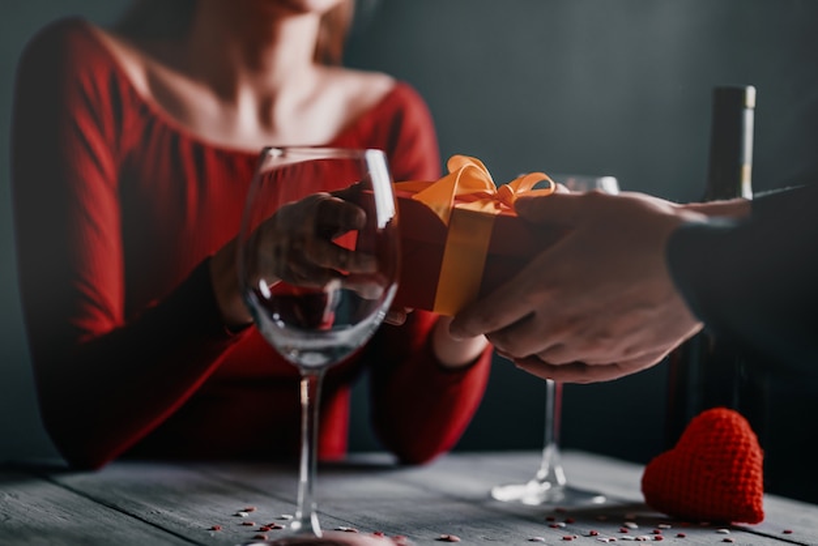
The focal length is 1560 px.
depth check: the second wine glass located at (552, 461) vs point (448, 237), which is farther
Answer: The second wine glass located at (552, 461).
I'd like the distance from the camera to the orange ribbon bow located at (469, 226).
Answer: 925 millimeters.
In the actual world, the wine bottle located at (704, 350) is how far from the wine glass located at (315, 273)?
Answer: 415 millimeters.
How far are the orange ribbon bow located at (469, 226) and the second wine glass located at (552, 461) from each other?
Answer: 277 millimeters.
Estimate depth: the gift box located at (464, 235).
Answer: 926 millimeters.
